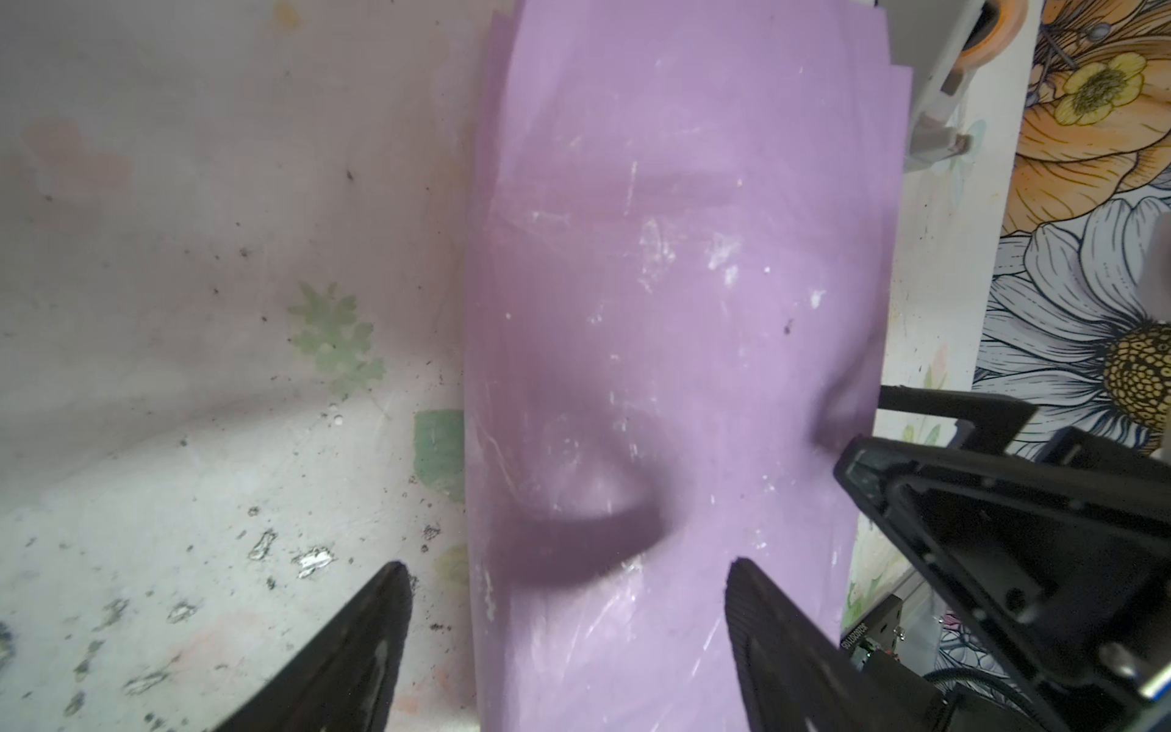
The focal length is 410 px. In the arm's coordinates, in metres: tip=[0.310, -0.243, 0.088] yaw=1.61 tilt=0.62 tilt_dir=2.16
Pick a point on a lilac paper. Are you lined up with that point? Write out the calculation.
Lilac paper: at (689, 150)
Going straight down, the gripper lands at: (462, 465)
Offset right in the picture ≈ 0.024 m
Offset up in the picture ≈ 0.090 m
Picture right, in the arm's axes = (cos(yaw), sin(yaw)) = (cos(1.61), sin(1.61)) = (-0.039, 0.999)
Picture up, in the arm's axes = (-sin(yaw), cos(yaw)) = (-0.999, -0.039)
Move = offset right × picture right + offset up × picture up = 0.024 × (-0.039, 0.999) + 0.090 × (-0.999, -0.039) = (-0.091, 0.020) m
New position = tip + move = (0.310, -0.243) + (-0.091, 0.020) = (0.219, -0.223) m
Distance to move = √((-0.091)² + 0.020²) = 0.093 m
Lined up (within 0.02 m)? 0.093 ≥ 0.02, so no
